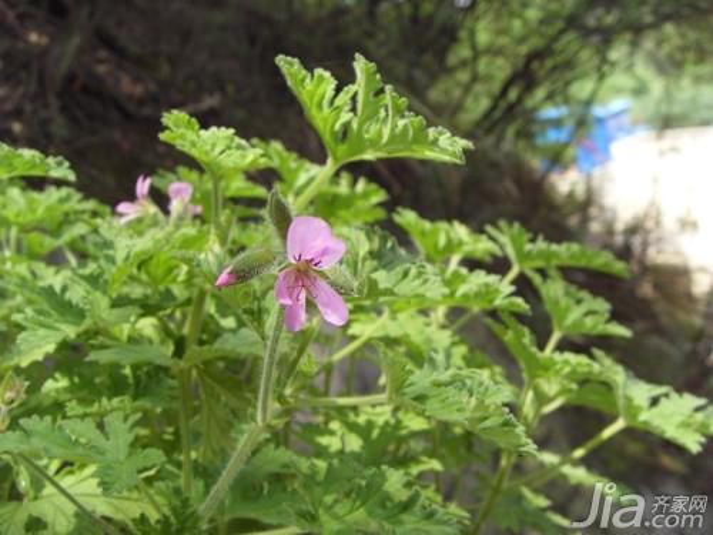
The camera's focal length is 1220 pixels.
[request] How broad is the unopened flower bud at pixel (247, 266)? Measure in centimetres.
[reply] It measures about 0.7 centimetres.
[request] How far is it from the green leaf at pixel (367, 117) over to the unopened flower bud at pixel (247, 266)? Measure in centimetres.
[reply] Looks like 8.1 centimetres.
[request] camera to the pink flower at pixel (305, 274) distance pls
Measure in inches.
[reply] Close to 12.1 inches.
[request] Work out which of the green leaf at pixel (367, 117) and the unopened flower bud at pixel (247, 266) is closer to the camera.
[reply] The unopened flower bud is nearer the lens.
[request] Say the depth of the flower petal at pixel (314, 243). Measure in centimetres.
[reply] Depth: 30.2 centimetres.
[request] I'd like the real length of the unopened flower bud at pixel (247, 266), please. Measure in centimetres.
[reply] Probably 1.7 centimetres.
